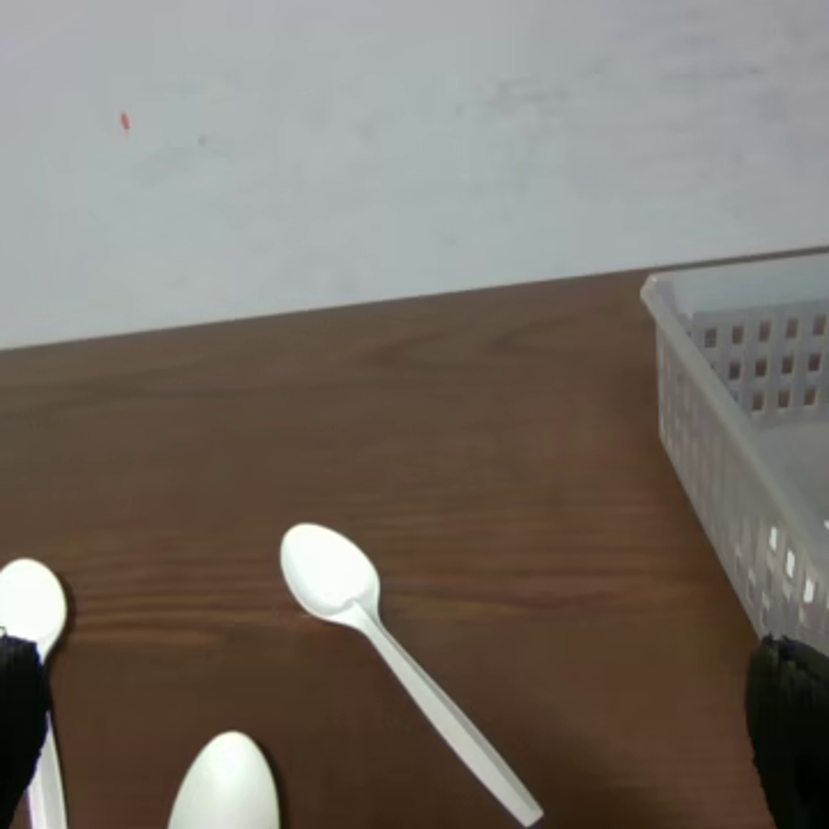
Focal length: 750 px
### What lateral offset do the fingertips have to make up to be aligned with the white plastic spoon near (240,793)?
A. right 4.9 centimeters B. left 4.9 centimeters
B. left 4.9 centimeters

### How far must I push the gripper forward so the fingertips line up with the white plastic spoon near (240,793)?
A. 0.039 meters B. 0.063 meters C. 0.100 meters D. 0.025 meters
C. 0.100 meters

